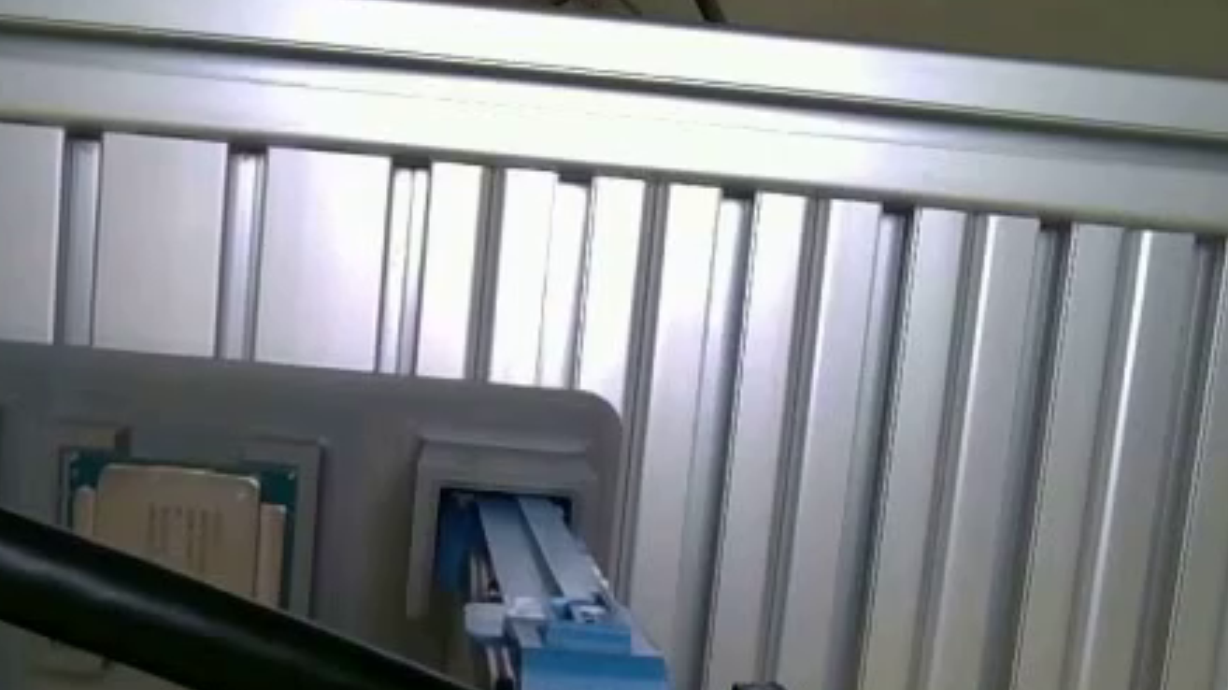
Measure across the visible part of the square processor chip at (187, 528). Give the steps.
Physical size ≈ 5.0 cm
Edges: (67, 518), (285, 537)
Size in the image = √((285 − 67)² + (537 − 518)²) = 219 px
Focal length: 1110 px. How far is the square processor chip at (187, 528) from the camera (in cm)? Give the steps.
Depth = focal length × physical size / size in the image = 1110 × 5.0 / 219 = 25.3 cm
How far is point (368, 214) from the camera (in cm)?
26.8
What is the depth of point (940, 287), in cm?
27.5
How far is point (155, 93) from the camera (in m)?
0.263
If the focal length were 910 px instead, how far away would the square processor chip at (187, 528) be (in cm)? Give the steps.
Depth = focal length × physical size / size in the image = 910 × 5.0 / 219 = 20.8 cm
